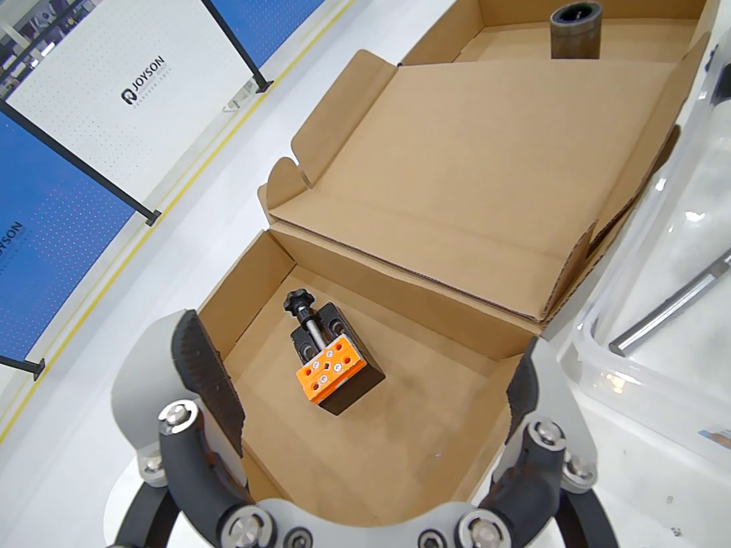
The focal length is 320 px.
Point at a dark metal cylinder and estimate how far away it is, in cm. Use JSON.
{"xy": [576, 33], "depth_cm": 30.3}
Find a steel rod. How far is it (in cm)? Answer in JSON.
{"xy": [691, 296], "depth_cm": 20.7}
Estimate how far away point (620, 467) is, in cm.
19.1
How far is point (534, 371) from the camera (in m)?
0.098
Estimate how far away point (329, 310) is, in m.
0.330
